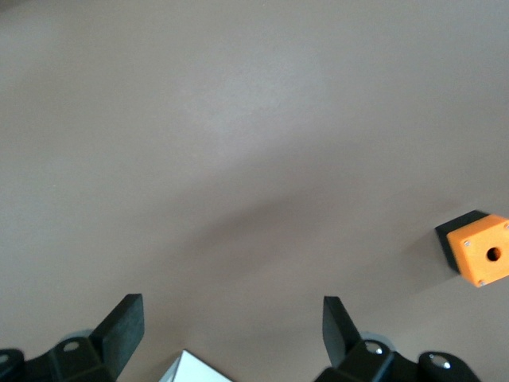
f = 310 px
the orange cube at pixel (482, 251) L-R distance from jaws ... 328 mm right
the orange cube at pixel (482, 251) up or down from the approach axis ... down
